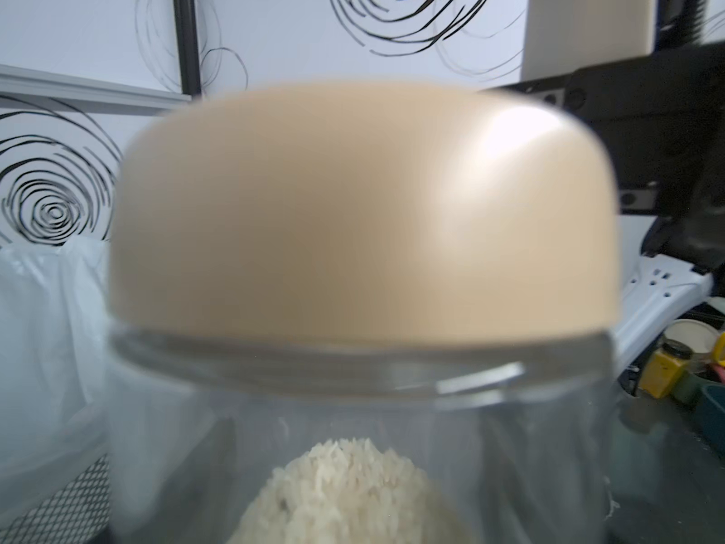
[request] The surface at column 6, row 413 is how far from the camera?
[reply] approx. 25.6 centimeters
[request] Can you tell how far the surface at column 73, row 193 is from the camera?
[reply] approx. 49.8 centimeters
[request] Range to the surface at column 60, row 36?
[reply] approx. 44.4 centimeters
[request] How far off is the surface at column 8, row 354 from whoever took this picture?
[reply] approx. 25.3 centimeters
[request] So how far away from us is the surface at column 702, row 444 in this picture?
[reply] approx. 52.4 centimeters
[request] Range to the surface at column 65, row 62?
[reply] approx. 45.5 centimeters
